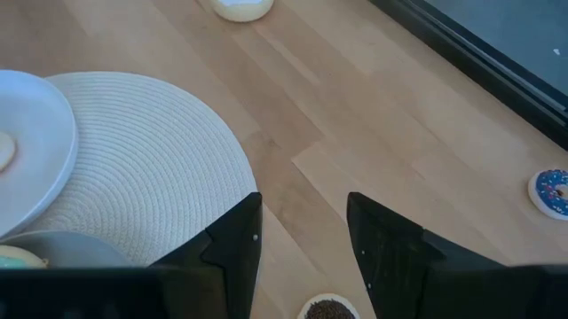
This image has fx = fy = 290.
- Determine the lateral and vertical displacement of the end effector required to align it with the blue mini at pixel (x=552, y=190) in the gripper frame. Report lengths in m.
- 0.248 m right, 0.069 m down
